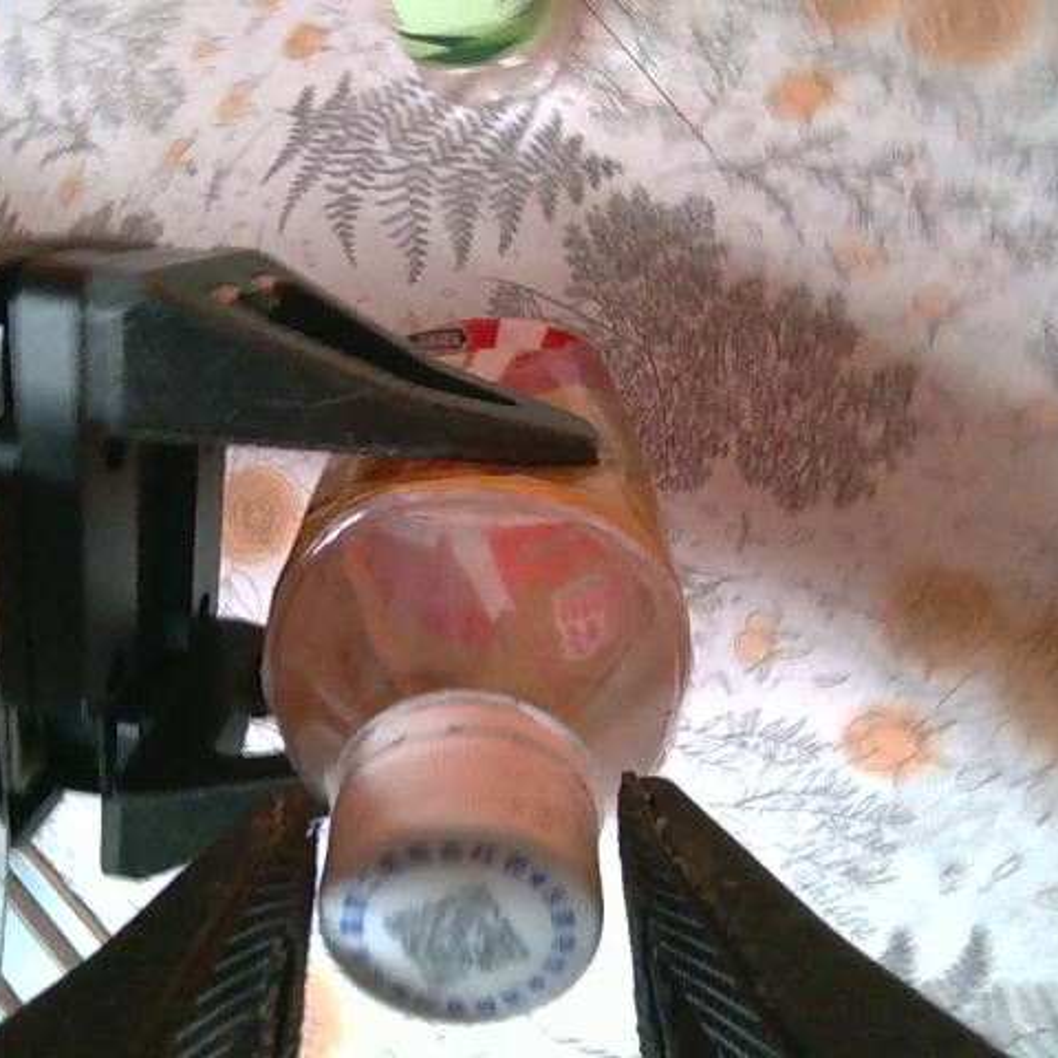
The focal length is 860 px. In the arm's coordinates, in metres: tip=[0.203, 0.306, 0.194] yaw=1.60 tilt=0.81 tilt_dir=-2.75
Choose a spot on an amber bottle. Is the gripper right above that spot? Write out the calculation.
Amber bottle: pixel (490, 596)
Going straight down, the gripper lands at: (466, 824)
Offset right in the image ≈ 0.000 m
Offset up in the image ≈ 0.029 m
Image right, in the arm's axes = (cos(yaw), sin(yaw)) = (cos(1.60), sin(1.60)) = (-0.029, 1.000)
Image up, in the arm's axes = (-sin(yaw), cos(yaw)) = (-1.000, -0.029)
Move = offset right * image right + offset up * image up = 0.000 * (-0.029, 1.000) + 0.029 * (-1.000, -0.029) = (-0.029, -0.001) m
Target = tip + move = (0.203, 0.306) + (-0.029, -0.001) = (0.174, 0.305) m
Distance to move = sqrt((-0.029)^2 + (-0.001)^2) = 0.029 m
Lined up (within 0.02 m)? 0.029 >= 0.02, so no
